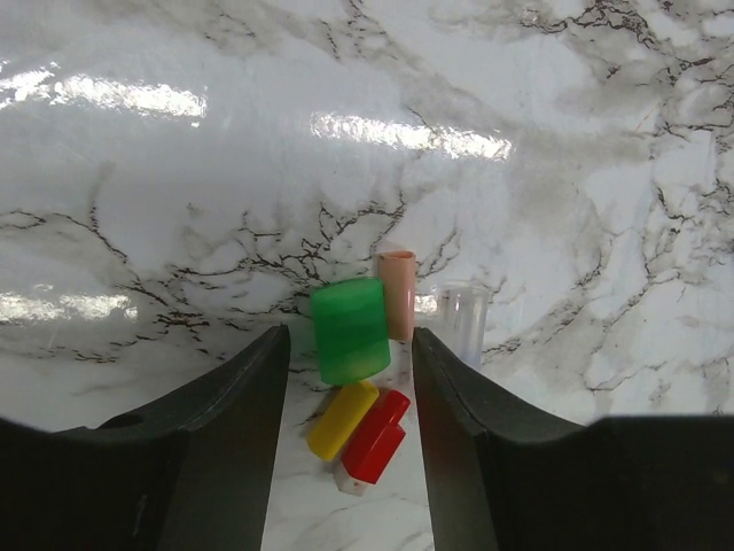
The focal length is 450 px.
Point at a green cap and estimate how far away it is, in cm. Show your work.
Location: (348, 309)
Opposite edges: (345, 282), (357, 381)
Span in pixels = sqrt((357 - 345)**2 + (381 - 282)**2) = 100 px
Physical span ~ 3.3 cm
Depth = focal length * physical span / span in pixels = 450 * 3.3 / 100 = 14.8 cm
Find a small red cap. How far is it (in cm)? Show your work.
Location: (379, 436)
Opposite edges: (354, 476), (403, 395)
Span in pixels = sqrt((403 - 354)**2 + (476 - 395)**2) = 95 px
Physical span ~ 3.4 cm
Depth = focal length * physical span / span in pixels = 450 * 3.4 / 95 = 16.1 cm
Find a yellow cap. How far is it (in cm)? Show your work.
Location: (356, 398)
Opposite edges: (328, 407), (356, 427)
Span in pixels = sqrt((356 - 328)**2 + (427 - 407)**2) = 34 px
Physical span ~ 1.2 cm
Depth = focal length * physical span / span in pixels = 450 * 1.2 / 34 = 15.9 cm
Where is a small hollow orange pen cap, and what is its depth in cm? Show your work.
Location: (396, 266)
Opposite edges: (397, 251), (397, 340)
Span in pixels = 340 - 251 = 89 px
Physical span ~ 3.2 cm
Depth = focal length * physical span / span in pixels = 450 * 3.2 / 89 = 16.2 cm
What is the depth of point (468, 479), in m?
0.066
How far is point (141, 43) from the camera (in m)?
0.118
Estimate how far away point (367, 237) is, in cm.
15.6
